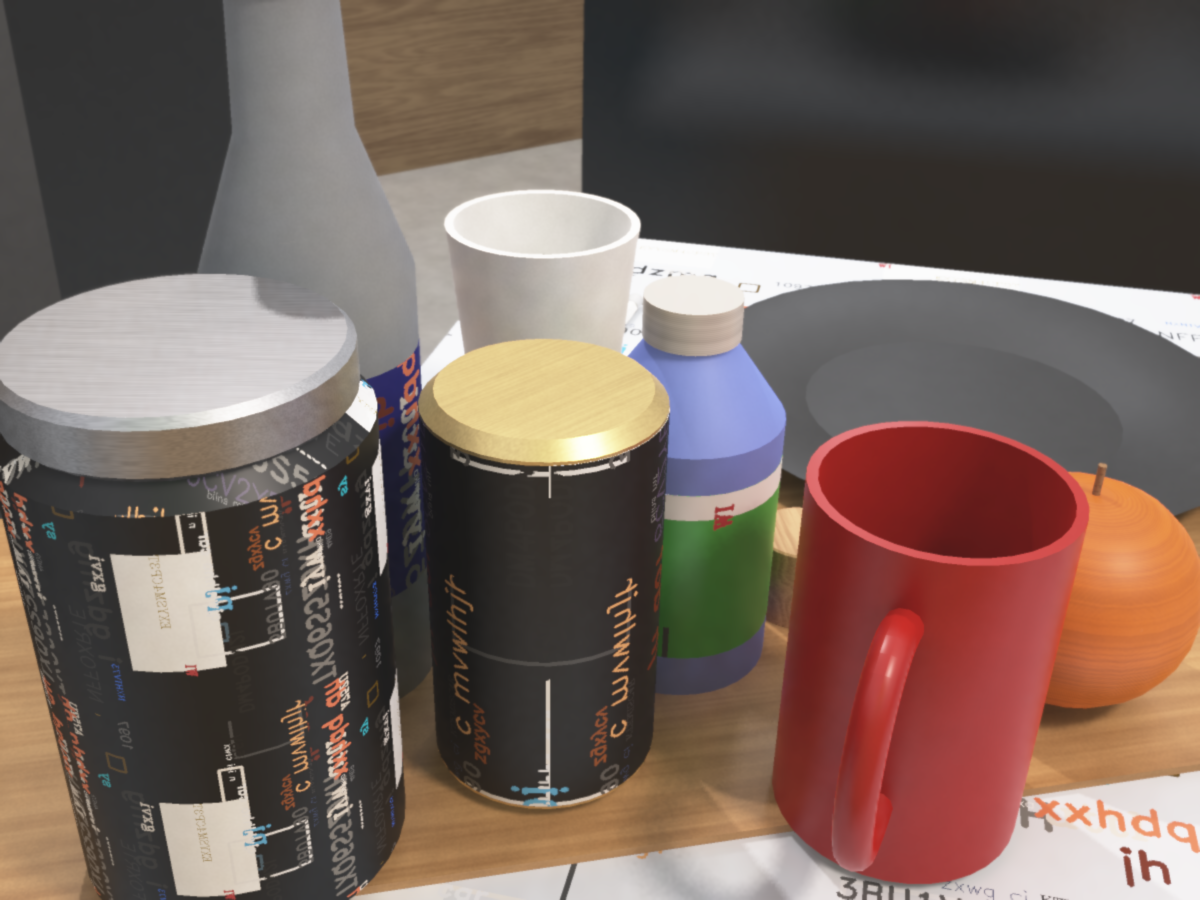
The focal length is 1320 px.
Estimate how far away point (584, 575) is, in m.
0.338
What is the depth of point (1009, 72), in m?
0.866
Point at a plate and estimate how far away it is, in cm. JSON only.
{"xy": [983, 375], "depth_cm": 62.4}
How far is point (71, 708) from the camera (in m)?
0.303
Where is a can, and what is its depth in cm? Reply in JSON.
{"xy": [544, 566], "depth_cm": 33.4}
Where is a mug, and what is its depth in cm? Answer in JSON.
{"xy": [951, 630], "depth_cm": 31.7}
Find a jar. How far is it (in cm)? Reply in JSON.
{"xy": [207, 585], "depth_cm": 27.8}
